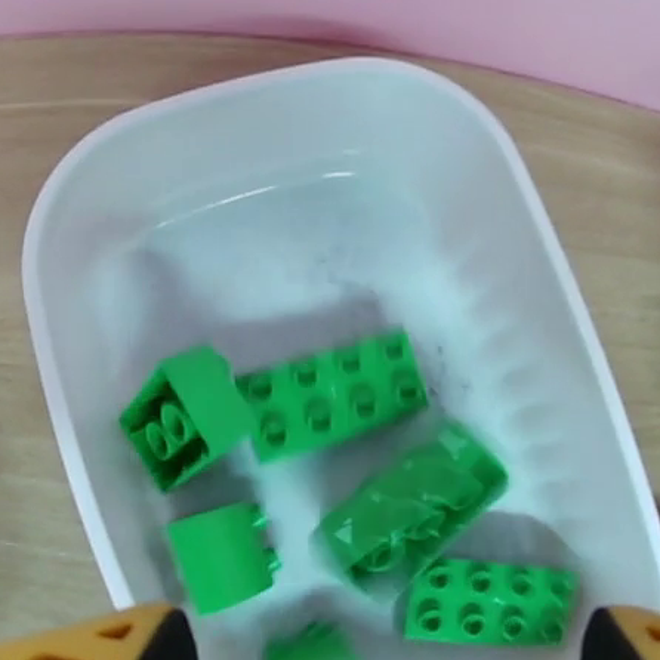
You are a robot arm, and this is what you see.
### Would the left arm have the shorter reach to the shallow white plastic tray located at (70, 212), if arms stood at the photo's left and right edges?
yes

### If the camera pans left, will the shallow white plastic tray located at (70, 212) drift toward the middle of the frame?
yes

